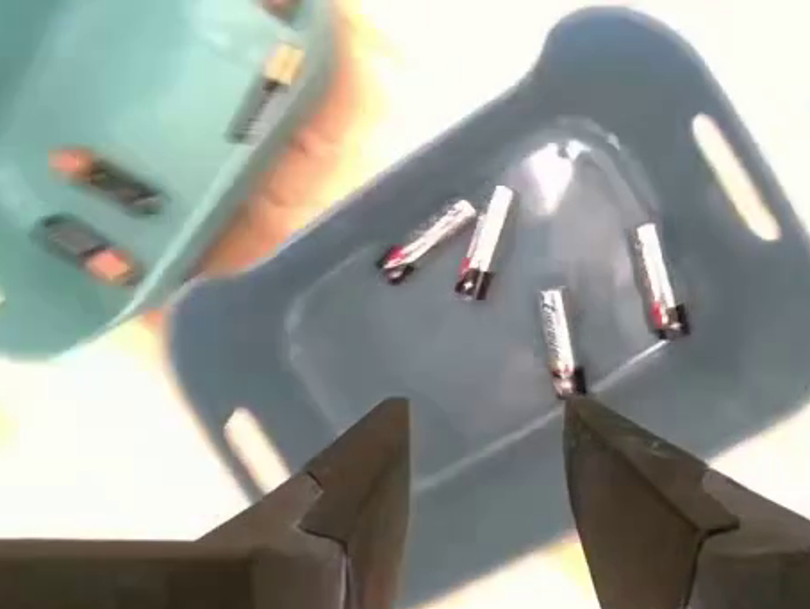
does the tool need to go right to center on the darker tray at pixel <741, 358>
yes

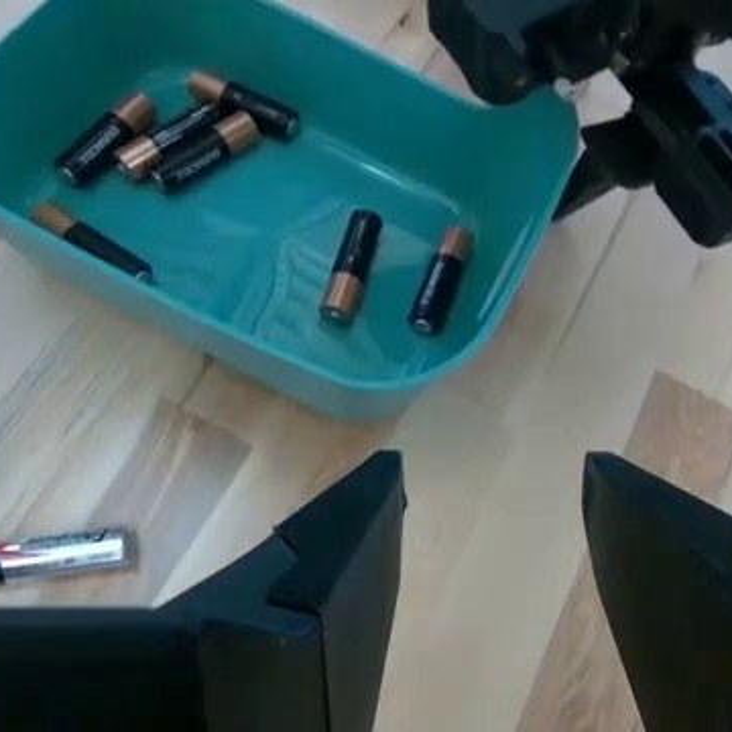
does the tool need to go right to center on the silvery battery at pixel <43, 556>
no

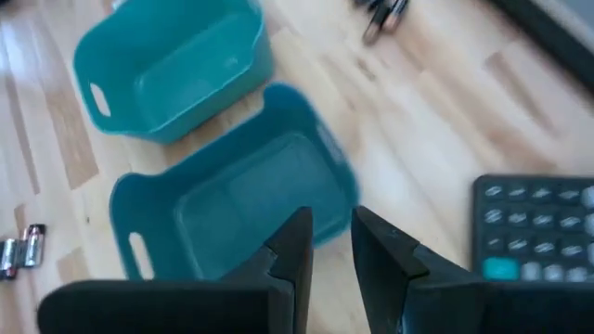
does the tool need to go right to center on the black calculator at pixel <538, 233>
yes

